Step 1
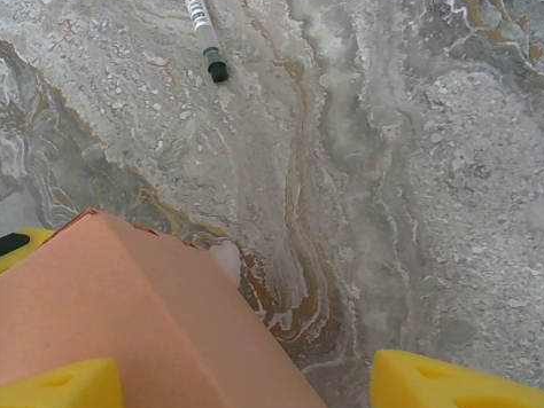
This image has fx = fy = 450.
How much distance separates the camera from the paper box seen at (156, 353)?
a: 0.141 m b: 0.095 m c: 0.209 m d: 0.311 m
b
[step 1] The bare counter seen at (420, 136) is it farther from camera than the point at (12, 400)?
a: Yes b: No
a
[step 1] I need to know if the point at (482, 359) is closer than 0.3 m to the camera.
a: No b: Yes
b
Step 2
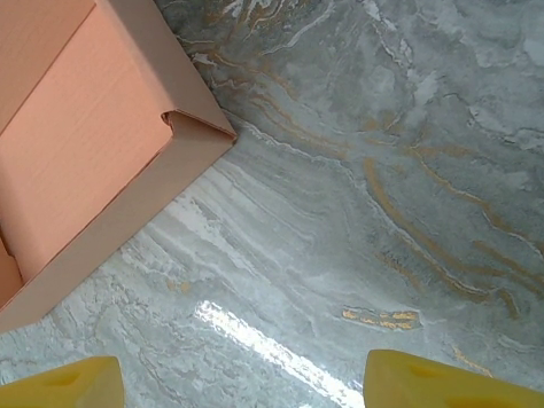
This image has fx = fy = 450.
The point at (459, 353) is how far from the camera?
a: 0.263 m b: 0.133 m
b
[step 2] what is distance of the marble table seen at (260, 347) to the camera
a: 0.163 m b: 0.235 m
a
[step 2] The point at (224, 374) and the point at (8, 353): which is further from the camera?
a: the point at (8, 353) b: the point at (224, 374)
a
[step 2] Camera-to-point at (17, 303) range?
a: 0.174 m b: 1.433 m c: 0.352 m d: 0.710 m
a
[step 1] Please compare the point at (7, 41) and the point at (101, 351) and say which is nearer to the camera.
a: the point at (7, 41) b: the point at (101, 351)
b
